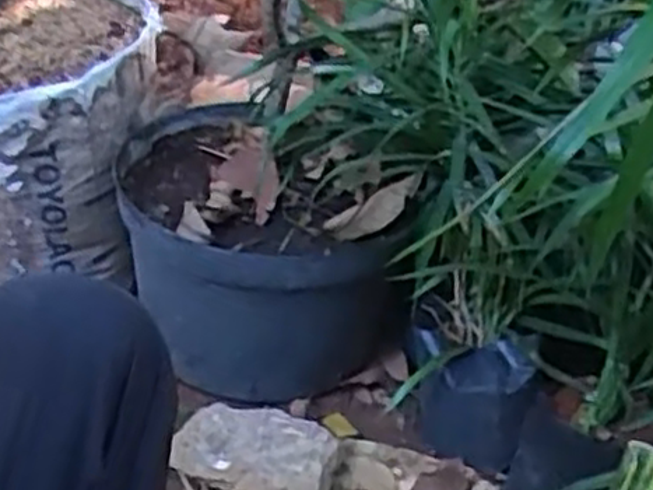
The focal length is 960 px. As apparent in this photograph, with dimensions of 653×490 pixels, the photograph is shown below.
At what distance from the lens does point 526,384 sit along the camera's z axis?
92.3cm

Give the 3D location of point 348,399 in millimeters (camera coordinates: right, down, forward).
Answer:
(24, 170, 1056)

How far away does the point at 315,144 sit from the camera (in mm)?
943

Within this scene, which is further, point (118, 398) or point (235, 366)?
point (235, 366)

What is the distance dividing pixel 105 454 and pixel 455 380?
23.39 inches

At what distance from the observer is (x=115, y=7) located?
1.059m

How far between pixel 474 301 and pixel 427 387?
0.099 metres

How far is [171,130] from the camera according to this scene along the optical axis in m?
1.087

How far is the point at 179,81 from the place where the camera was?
4.650 ft

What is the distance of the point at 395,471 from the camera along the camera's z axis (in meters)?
0.951

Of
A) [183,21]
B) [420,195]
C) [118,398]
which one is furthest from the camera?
[183,21]

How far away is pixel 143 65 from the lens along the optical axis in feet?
3.307

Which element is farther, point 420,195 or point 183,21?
point 183,21

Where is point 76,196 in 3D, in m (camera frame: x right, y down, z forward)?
(-0.264, -0.051, 0.996)

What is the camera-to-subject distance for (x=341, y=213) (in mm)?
1000

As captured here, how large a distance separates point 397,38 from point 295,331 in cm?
30.0

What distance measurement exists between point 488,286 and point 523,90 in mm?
207

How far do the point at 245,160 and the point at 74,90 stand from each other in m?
0.223

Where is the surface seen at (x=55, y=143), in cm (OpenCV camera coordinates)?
(-27.2, -10.2, 94.8)

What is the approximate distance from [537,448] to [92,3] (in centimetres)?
67.0

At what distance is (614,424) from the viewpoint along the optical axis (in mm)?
864

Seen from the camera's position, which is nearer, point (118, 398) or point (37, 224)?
point (118, 398)

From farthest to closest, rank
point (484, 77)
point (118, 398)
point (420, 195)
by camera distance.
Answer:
point (420, 195), point (484, 77), point (118, 398)
